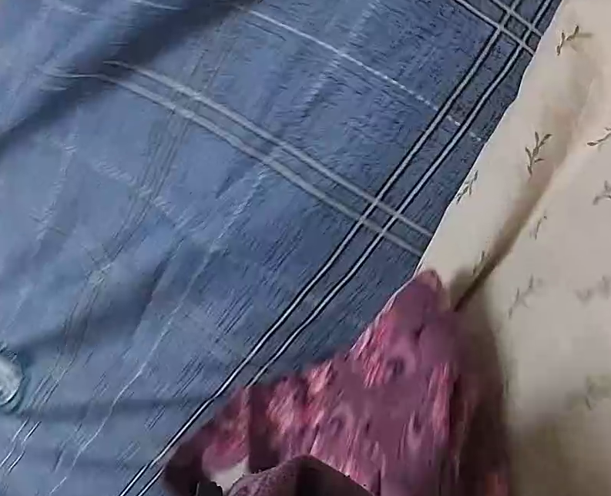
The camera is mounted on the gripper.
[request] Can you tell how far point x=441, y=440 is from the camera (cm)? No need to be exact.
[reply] 17
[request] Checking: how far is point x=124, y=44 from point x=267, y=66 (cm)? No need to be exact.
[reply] 10
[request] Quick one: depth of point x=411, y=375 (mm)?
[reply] 212
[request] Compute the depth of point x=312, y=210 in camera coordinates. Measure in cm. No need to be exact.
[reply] 30
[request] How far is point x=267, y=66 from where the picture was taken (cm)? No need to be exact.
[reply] 28
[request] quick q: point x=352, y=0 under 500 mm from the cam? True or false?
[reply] true
